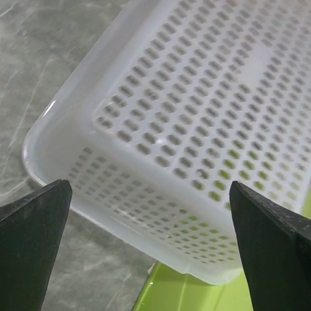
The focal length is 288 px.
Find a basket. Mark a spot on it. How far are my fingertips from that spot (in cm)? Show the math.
Where the fingertips would meet: pixel (149, 187), depth ~ 14.9 cm
Basket: pixel (213, 111), depth ~ 22.7 cm
Ahead = object depth - fingertip depth = 22.7 - 14.9 = 7.8 cm
Right of the fingertips ~ 4.7 cm
Down from the fingertips ~ -5.0 cm
Distance = sqrt(ahead**2 + right**2 + down**2) = sqrt(7.8**2 + 4.7**2 + (-5.0)**2) = 10.4 cm
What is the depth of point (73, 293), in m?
0.296
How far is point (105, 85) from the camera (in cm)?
19.9
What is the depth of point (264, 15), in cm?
26.8
